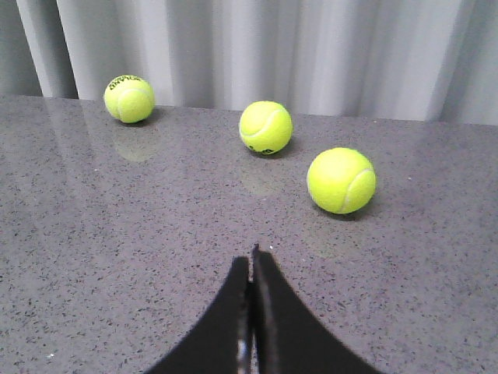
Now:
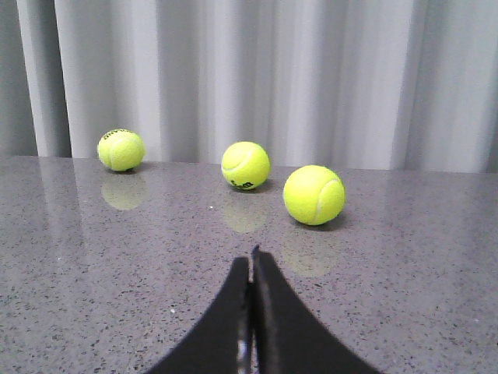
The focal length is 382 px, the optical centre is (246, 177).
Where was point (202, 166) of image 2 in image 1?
[218, 114]
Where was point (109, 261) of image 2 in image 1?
[123, 263]
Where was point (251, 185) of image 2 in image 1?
[272, 151]
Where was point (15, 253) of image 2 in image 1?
[27, 249]
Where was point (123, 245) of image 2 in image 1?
[137, 238]
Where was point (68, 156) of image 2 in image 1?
[74, 96]
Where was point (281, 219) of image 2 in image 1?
[303, 201]
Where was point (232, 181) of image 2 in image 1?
[250, 147]
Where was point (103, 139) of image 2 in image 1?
[108, 88]
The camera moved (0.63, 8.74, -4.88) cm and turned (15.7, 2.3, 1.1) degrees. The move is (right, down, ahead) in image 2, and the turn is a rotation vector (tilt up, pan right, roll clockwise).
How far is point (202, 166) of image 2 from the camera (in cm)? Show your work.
In image 1: (218, 114)
Lens distortion: small
Corrected for the turn = (218, 114) rotated by (-15.7, -2.3, -1.1) degrees = (202, 220)
Parallax in y = 220 − 166 = 54 px
Pixels from centre = 220 − 177 = 43 px
Depth = (focal length × move down − pixels from centre × move ahead) ÷ parallax = (382 × 8.74 − 43 × (-4.88)) ÷ 54 = (3338.68 − (-209.84)) ÷ 54 = 3548.52 ÷ 54 = 65.7 cm
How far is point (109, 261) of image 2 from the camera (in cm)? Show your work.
In image 1: (123, 263)
Lens distortion: small
Corrected for the turn = (123, 263) rotated by (-15.7, -2.3, -1.1) degrees = (94, 389)
Parallax in y = 389 − 261 = 128 px
Pixels from centre = 389 − 177 = 212 px
Depth = (focal length × move down − pixels from centre × move ahead) ÷ parallax = (382 × 8.74 − 212 × (-4.88)) ÷ 128 = (3338.68 − (-1034.56)) ÷ 128 = 4373.24 ÷ 128 = 34.2 cm
